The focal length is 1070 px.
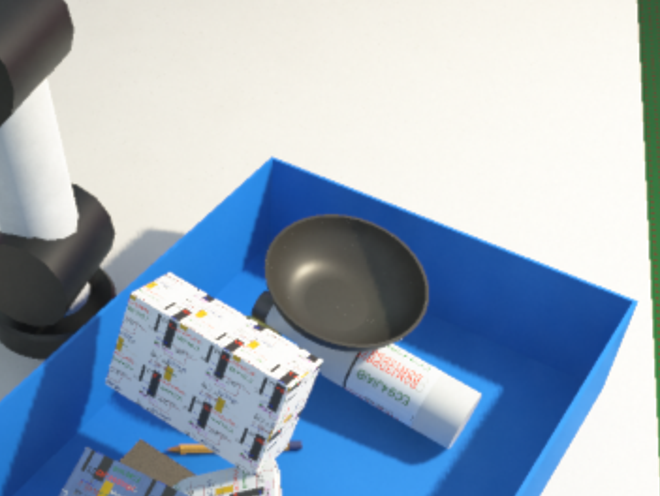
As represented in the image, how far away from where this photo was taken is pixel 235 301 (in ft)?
3.789

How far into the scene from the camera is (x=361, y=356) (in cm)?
100.9

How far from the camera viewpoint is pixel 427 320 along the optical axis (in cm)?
115.8

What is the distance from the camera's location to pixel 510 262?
1.075 metres

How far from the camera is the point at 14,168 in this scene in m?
0.951

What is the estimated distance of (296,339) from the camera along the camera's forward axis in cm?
104.3

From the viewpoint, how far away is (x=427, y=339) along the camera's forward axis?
1.135 meters

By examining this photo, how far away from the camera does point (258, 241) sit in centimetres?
120.7

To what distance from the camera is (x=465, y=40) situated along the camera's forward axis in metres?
1.629
